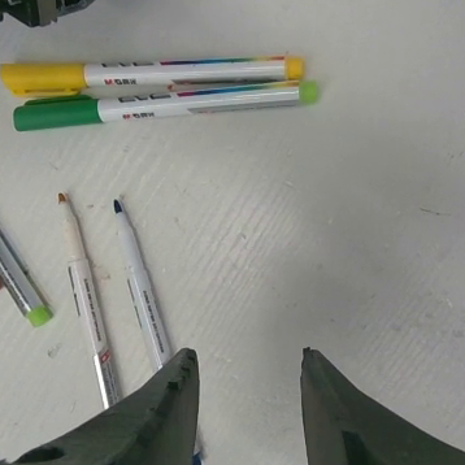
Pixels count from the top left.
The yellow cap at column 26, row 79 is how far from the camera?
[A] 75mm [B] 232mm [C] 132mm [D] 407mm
B
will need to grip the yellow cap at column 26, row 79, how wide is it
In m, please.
0.014m
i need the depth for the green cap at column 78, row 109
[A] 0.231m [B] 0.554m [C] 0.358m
A
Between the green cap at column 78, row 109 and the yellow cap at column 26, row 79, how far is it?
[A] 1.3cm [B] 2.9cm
B
